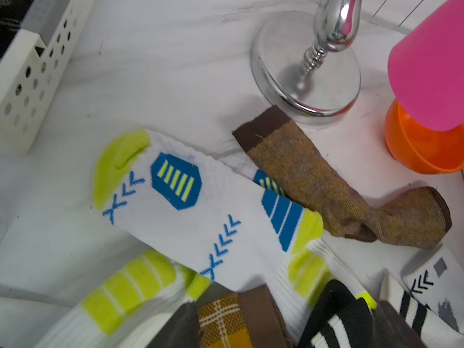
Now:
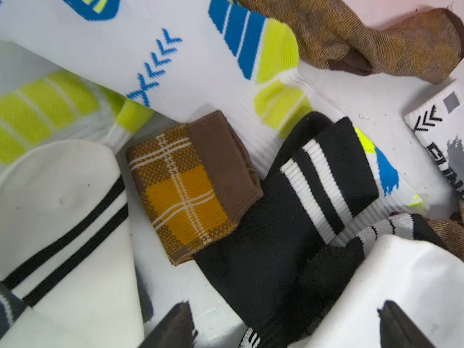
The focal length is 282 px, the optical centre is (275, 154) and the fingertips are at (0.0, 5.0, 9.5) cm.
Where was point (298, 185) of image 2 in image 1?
out of view
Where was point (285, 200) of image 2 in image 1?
out of view
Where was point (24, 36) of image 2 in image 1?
[136, 228]
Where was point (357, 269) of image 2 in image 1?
out of view
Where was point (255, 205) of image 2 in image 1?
out of view
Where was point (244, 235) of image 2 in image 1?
out of view
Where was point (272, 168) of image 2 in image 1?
[303, 337]
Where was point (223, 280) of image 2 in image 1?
out of view
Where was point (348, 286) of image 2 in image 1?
out of view
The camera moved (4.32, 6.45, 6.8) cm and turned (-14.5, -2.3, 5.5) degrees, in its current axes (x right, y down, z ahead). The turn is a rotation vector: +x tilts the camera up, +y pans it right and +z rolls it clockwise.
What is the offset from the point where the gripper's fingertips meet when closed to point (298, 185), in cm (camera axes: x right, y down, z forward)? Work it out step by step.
Same point in image 1: out of view, so can't triangulate
Estimated depth ~ 18.0 cm
Right of the camera = (x - centre x) * depth / focal length = (298 - 275) * 18.0 / 282 = 1.5 cm
Down from the camera = (y - centre y) * depth / focal length = (185 - 154) * 18.0 / 282 = 2.0 cm
Offset = (right, down, depth) - fingertips = (1.5, 2.0, 18.0) - (0.0, 5.0, 9.5) = (1.5, -3.0, 8.5) cm
Between the fingers? no
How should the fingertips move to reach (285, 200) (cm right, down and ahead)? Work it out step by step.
Same point in image 1: out of view, so can't triangulate
Estimated depth ~ 17.7 cm
Right of the camera ~ 0.7 cm
Down from the camera ~ 2.7 cm
Offset = (right, down, depth) - fingertips = (0.7, 2.7, 17.7) - (0.0, 5.0, 9.5) = (0.7, -2.3, 8.2) cm
Between the fingers? no
